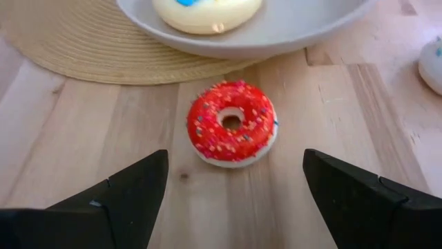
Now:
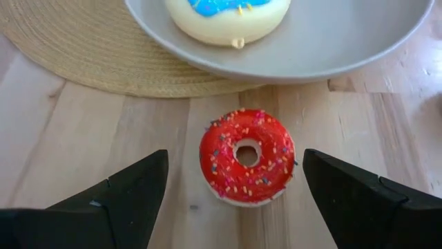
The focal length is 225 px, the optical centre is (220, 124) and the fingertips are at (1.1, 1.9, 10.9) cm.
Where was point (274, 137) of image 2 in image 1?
[254, 101]
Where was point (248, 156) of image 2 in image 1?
[234, 125]
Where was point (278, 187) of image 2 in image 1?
[260, 144]
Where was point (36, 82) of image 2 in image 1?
[40, 82]
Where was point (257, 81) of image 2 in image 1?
[239, 58]
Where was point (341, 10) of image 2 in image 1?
out of view
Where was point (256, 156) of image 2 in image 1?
[240, 122]
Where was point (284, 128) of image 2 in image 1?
[263, 94]
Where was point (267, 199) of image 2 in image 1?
[251, 157]
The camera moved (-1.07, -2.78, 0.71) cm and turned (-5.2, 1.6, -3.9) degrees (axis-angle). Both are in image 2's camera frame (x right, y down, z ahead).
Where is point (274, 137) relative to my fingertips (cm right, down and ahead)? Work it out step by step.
In image 1: (254, 101)
Lens distortion: small
Without the rotation = (254, 101) rotated by (5.2, -1.6, 3.9) degrees = (250, 82)
Parallax in y = 82 - 137 = -55 px
Pixels from centre = 82 - 124 = -42 px
Depth = (focal length * move down - pixels from centre * move ahead) / parallax = (225 * (-2.78) - (-42) * 0.71) / (-55) = (-625.5 - (-29.82)) / (-55) = -595.68 / (-55) = 10.8 cm
Right of the camera = (x - centre x) * depth / focal length = (274 - 220) * 10.8 / 225 = 2.6 cm
Down from the camera = (y - centre y) * depth / focal length = (137 - 124) * 10.8 / 225 = 0.6 cm
From the fingertips = (right, down, depth) - fingertips = (2.6, 0.6, 10.8) - (1.1, 1.9, 10.9) = (1.5, -1.3, -0.1) cm
If I closed now, would that point be between the fingertips? maybe
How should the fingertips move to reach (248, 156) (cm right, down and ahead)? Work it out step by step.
In image 1: (234, 125)
Lens distortion: small
Without the rotation = (234, 125) rotated by (5.2, -1.6, 3.9) degrees = (228, 105)
Parallax in y = 105 - 156 = -51 px
Pixels from centre = 105 - 124 = -19 px
Depth = (focal length * move down - pixels from centre * move ahead) / parallax = (225 * (-2.78) - (-19) * 0.71) / (-51) = (-625.5 - (-13.49)) / (-51) = -612.01 / (-51) = 12.0 cm
Right of the camera = (x - centre x) * depth / focal length = (248 - 220) * 12.0 / 225 = 1.5 cm
Down from the camera = (y - centre y) * depth / focal length = (156 - 124) * 12.0 / 225 = 1.7 cm
From the fingertips = (right, down, depth) - fingertips = (1.5, 1.7, 12.0) - (1.1, 1.9, 10.9) = (0.4, -0.2, 1.1) cm
If I closed now, would that point be between the fingertips? maybe
